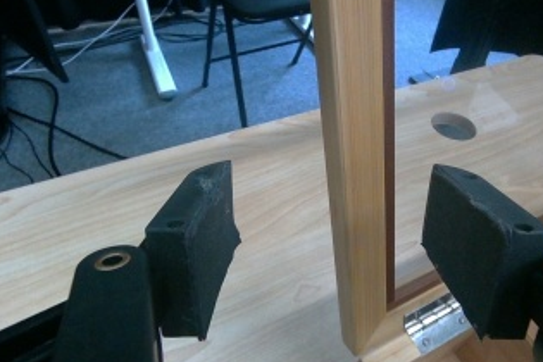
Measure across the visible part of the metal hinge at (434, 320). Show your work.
Real size ≈ 1.9 cm
Edges: (426, 306), (446, 342)
Apparent size = √((446 − 426)² + (342 − 306)²) = 41 px
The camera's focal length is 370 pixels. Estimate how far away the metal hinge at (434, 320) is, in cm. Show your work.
Depth = focal length × real size / apparent size = 370 × 1.9 / 41 = 17.1 cm
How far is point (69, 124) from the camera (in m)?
1.28
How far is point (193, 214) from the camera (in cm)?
7.7
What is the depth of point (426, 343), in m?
0.18
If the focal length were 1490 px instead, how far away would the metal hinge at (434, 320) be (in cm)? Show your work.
Depth = focal length × real size / apparent size = 1490 × 1.9 / 41 = 69.0 cm
